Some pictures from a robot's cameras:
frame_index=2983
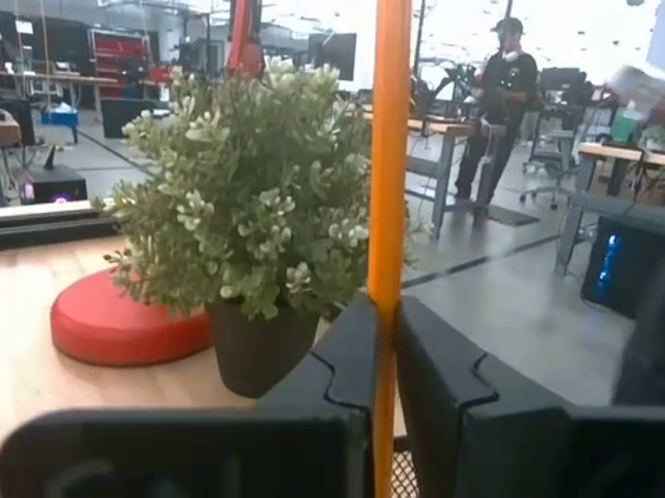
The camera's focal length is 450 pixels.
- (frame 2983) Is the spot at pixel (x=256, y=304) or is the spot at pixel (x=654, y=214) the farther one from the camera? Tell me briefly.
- Farther: the spot at pixel (x=654, y=214)
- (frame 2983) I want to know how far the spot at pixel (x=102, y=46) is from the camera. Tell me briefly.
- Depth: 13.7 ft.
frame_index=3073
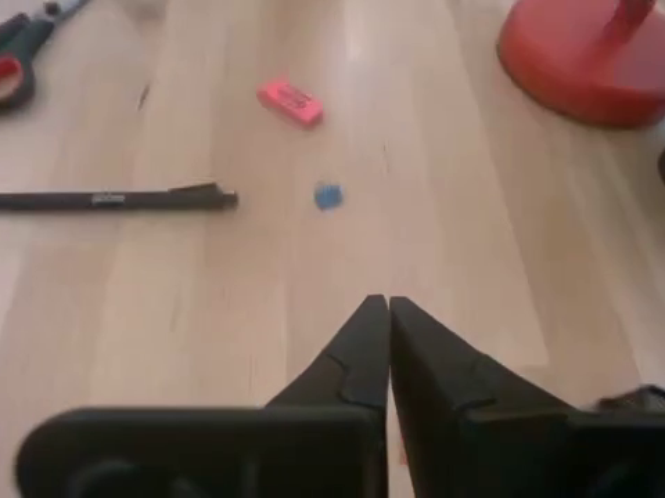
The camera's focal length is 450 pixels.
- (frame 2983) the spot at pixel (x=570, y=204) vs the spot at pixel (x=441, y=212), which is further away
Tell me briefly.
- the spot at pixel (x=441, y=212)
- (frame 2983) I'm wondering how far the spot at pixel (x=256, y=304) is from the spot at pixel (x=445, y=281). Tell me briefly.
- Close to 7.7 ft.
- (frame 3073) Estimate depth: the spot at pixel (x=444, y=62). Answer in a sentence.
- It's 1.1 ft away.
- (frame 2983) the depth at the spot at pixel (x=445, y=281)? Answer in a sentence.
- Its depth is about 8.0 ft.
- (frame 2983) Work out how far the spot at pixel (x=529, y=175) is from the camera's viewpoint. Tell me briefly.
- Approximately 13.2 ft.
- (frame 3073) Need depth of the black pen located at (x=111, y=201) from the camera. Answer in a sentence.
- That's 0.9 ft.
